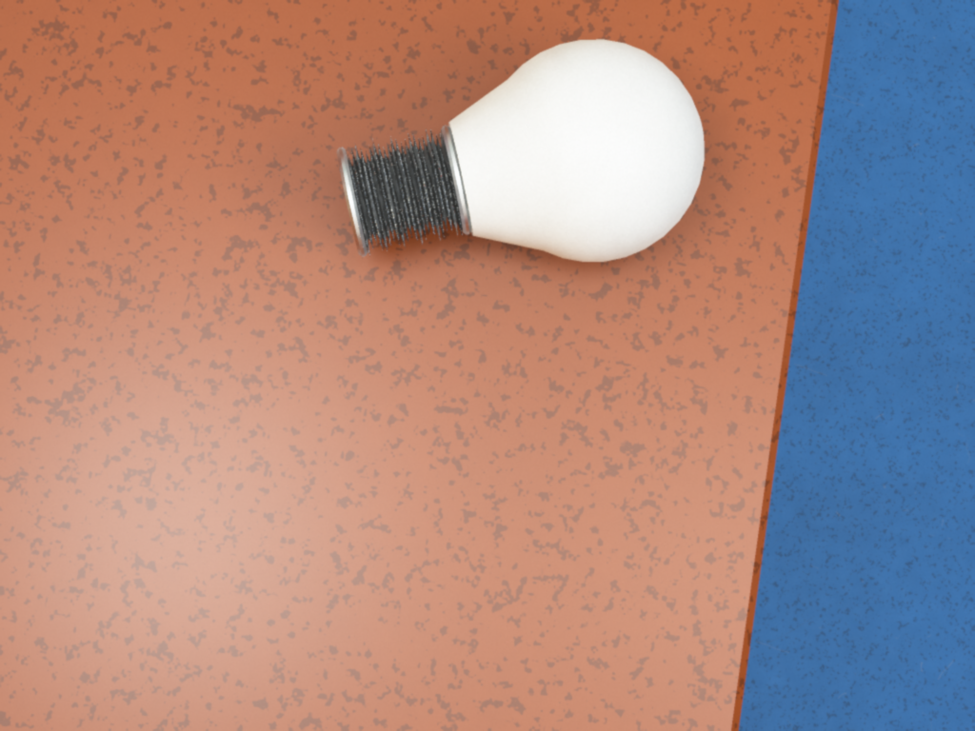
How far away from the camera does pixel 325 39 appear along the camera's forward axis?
0.510 metres

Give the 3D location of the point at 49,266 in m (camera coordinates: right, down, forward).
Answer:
(-0.103, -0.023, 0.504)

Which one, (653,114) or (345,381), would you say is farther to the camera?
(345,381)

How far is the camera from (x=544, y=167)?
0.461 meters

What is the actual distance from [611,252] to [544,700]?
0.344 feet

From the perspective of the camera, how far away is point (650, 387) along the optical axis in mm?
502

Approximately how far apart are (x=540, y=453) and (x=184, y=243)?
97mm

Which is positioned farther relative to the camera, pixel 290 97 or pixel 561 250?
pixel 290 97

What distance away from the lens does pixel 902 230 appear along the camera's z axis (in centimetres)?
135.4

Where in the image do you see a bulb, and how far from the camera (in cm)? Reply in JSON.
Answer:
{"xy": [546, 160], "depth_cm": 46.0}

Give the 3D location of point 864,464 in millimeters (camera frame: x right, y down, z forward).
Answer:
(235, 62, 1337)

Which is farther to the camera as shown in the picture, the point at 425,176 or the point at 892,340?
the point at 892,340

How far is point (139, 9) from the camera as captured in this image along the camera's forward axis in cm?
51.1

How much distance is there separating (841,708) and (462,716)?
2.847 ft

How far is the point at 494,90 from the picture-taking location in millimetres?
477

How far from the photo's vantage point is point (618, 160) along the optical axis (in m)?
0.458

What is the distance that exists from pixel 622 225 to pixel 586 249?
0.011 metres

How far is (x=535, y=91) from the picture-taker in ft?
1.524
